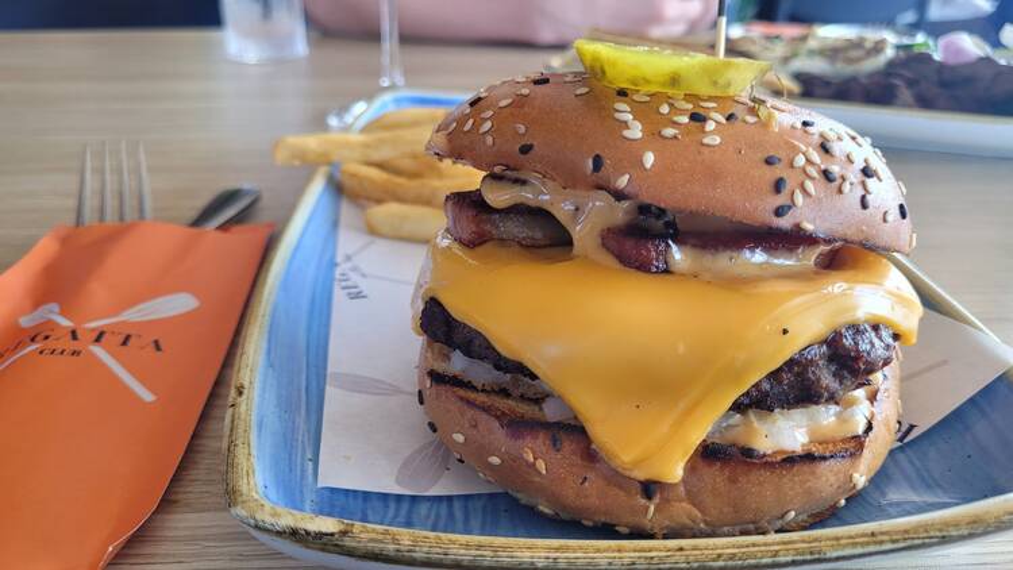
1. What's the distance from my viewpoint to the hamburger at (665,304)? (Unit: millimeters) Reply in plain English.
Depth: 259 mm.
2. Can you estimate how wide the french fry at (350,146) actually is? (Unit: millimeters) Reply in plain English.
I'd say 10 mm.
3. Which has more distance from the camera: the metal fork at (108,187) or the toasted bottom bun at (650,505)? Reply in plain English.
The metal fork is the farther one.
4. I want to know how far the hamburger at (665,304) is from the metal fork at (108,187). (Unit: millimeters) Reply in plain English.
~248 mm
